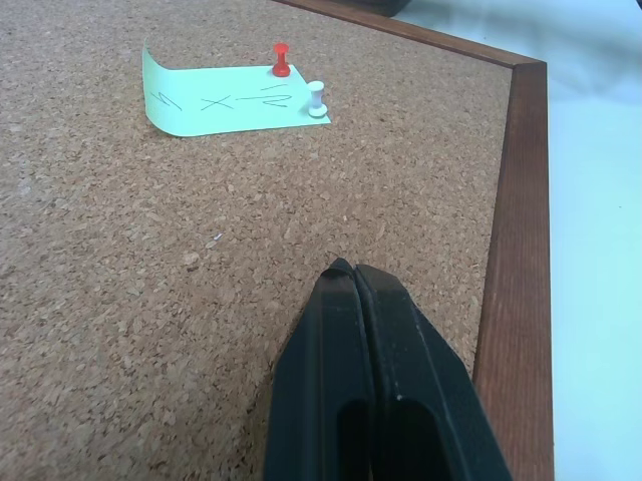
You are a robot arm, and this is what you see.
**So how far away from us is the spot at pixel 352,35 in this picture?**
Around 0.22 m.

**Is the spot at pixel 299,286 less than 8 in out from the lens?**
Yes.

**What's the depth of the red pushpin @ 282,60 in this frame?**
Around 0.18 m.

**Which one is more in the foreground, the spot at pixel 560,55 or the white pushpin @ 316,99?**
The white pushpin @ 316,99.

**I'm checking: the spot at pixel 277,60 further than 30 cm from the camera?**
No.

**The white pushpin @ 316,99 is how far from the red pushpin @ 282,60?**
Around 0.04 m.

